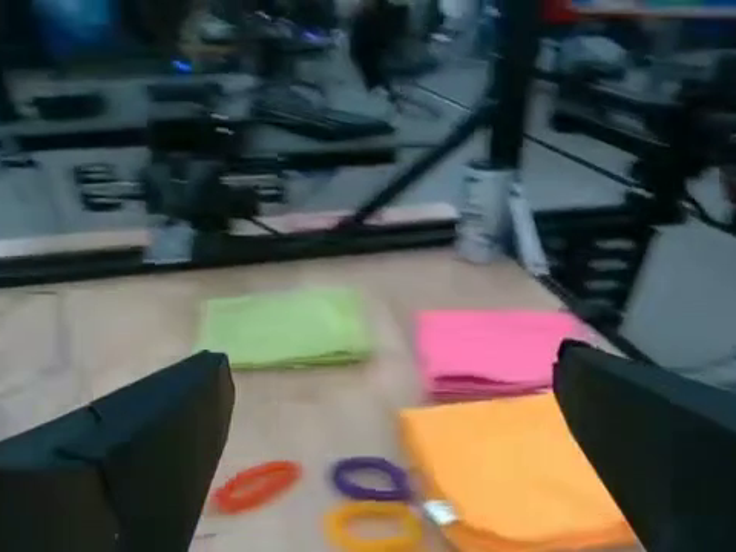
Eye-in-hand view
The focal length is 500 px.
Along the camera's viewing axis, the point at (x=180, y=474) is 0.079 m out.
Of the point at (x=721, y=295) and the point at (x=215, y=387), nearest the camera position is the point at (x=215, y=387).
The vector from the point at (x=439, y=416) to the point at (x=721, y=295) has a length of 1.817 m.
The depth of the point at (x=439, y=416) is 0.426 m.
Comparing the point at (x=48, y=272) with the point at (x=471, y=440), the object at greater depth is the point at (x=48, y=272).
From the lens, the point at (x=699, y=252) is about 2.070 m away.
The straight-line distance between the point at (x=180, y=474) and the point at (x=215, y=387) is 0.018 m.
Between the point at (x=48, y=272) and the point at (x=471, y=440), the distance is 0.545 m.
